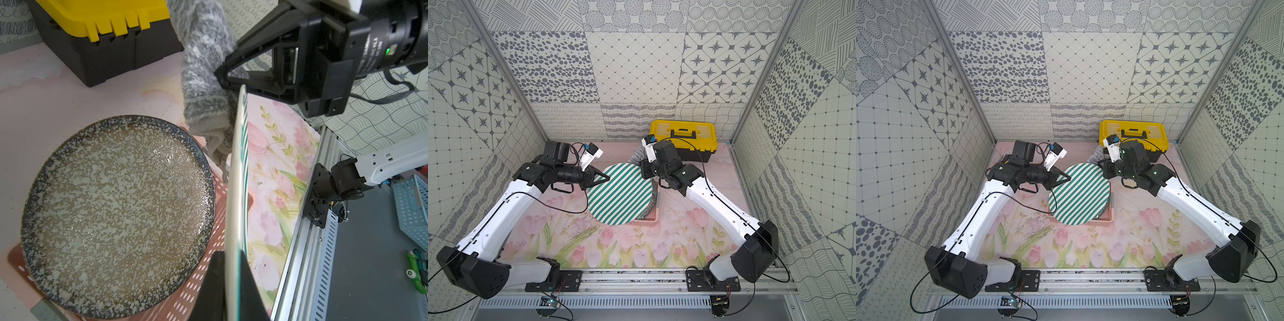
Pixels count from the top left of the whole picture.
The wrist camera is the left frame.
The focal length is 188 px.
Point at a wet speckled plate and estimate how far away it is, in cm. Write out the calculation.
Location: (117, 218)
Endpoints: (33, 182), (205, 250)
Apparent span = √((205 - 33)² + (250 - 182)²) = 185 px
Actual span ≈ 26.3 cm
Depth = focal length · actual span / apparent span = 188 · 26.3 / 185 = 26.7 cm
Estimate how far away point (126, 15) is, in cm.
33.1
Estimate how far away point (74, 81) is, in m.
0.396
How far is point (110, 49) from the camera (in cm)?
36.4
